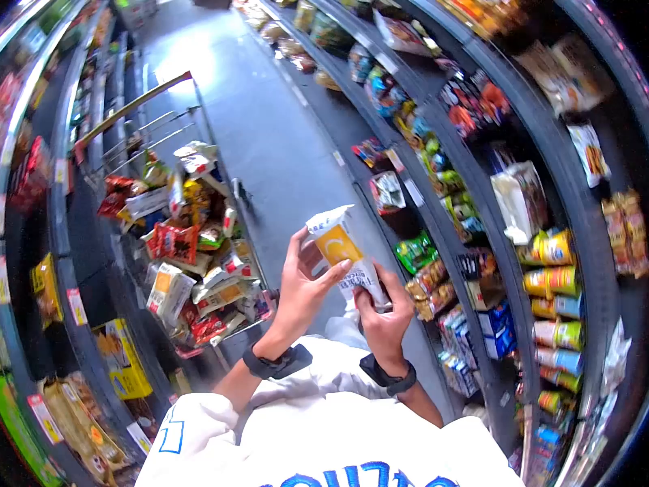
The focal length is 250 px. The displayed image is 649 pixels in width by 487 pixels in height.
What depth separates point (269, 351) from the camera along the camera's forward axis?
281mm

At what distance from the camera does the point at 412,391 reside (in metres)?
0.321

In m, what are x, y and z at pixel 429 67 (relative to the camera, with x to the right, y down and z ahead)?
(0.400, -0.644, 0.683)

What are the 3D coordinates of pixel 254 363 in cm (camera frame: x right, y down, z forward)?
(-8.9, 15.5, 28.6)

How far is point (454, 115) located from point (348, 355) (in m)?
0.741

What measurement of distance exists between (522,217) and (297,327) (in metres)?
0.673

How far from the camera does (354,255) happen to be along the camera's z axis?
0.295 meters

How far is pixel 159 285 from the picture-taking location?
54.4 cm

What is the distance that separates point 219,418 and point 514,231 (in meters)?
0.817

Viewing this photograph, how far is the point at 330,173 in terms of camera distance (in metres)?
1.365

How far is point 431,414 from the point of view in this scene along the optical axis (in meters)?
0.330

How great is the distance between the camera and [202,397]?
0.265m

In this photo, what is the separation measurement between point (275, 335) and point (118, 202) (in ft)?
2.229

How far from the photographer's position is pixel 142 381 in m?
0.541

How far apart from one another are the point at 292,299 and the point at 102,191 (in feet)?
2.478

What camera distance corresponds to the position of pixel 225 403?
27.8 cm

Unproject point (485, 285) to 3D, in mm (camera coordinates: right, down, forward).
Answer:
(585, 147, 754)
